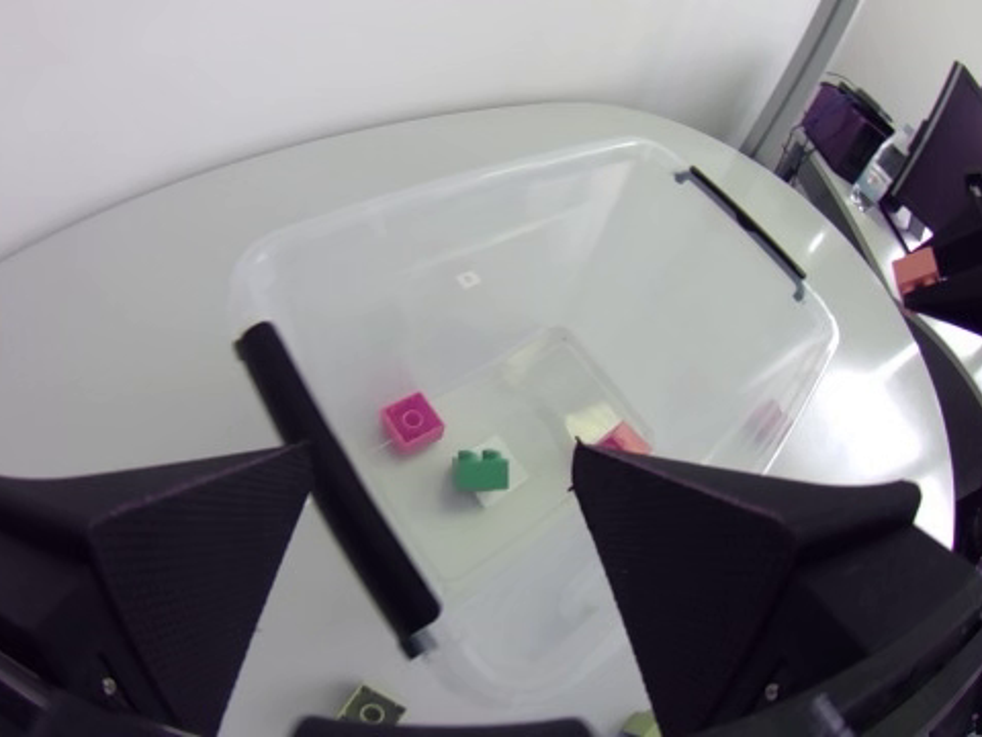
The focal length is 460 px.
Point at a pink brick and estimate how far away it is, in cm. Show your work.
Position in the image: (414, 418)
Edge pixels: (399, 399), (424, 448)
Apparent size = √((424 - 399)² + (448 - 399)²) = 55 px
True size ≈ 3.7 cm
Depth = focal length × true size / apparent size = 460 × 3.7 / 55 = 30.9 cm
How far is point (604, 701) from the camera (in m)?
0.224
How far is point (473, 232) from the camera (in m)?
0.234
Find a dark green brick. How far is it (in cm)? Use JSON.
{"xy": [479, 471], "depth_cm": 29.1}
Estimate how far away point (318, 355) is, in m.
0.230
